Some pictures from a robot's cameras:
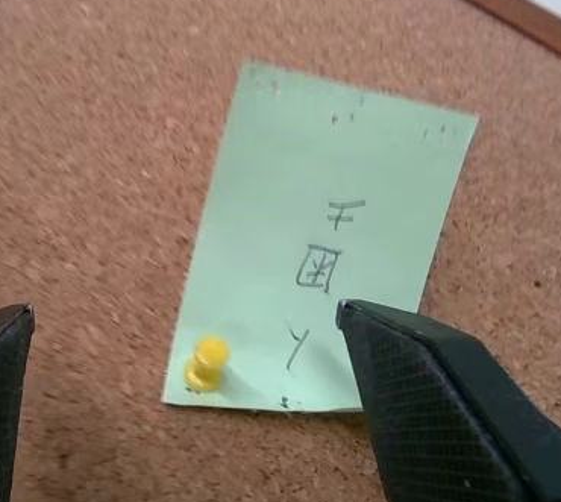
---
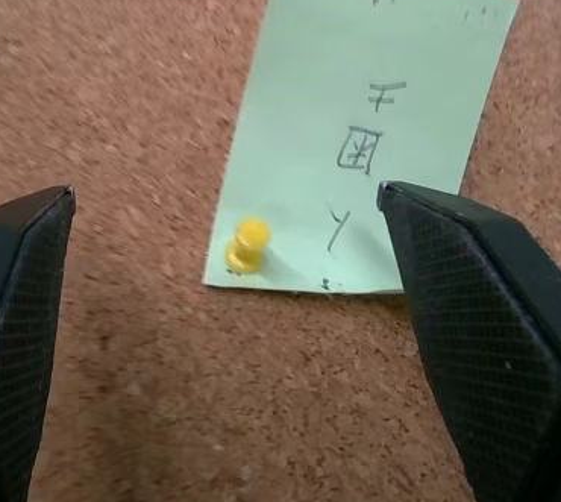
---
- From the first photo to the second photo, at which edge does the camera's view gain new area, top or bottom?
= bottom
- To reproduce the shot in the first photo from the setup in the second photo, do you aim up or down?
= up
